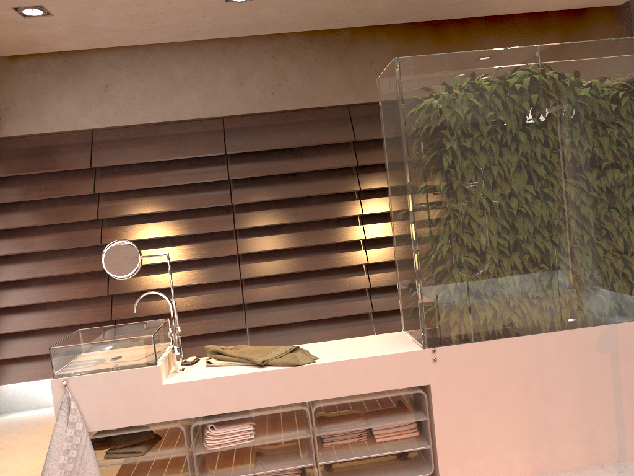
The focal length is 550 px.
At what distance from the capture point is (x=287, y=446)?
2.46m

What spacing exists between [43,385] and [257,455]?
2.60 meters

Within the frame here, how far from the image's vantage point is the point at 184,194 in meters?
4.14

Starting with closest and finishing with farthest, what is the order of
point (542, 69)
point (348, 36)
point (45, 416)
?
point (542, 69)
point (45, 416)
point (348, 36)

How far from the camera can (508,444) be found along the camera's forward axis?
2341 millimetres

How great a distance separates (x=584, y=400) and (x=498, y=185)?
3.29 ft

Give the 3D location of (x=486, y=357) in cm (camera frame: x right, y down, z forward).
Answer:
(71, 50, 231)

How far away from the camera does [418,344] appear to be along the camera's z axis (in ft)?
7.69

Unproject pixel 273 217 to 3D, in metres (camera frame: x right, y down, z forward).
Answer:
(-0.33, -0.16, 4.18)

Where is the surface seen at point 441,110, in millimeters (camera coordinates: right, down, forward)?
(507, -522, 2242)

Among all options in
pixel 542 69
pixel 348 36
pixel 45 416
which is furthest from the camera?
pixel 348 36

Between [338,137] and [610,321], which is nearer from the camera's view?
[610,321]

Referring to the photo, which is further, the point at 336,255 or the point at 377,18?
the point at 336,255

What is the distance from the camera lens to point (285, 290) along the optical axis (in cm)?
421

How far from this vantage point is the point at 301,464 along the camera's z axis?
228 centimetres

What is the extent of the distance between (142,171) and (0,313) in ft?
4.88

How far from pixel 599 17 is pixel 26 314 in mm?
4997

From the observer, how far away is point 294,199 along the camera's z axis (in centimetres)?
426

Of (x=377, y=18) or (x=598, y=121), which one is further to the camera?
(x=377, y=18)

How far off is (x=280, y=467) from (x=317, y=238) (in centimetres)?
216

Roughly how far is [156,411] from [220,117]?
8.45ft

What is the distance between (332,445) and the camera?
242 cm

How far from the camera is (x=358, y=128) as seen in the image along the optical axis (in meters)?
4.23
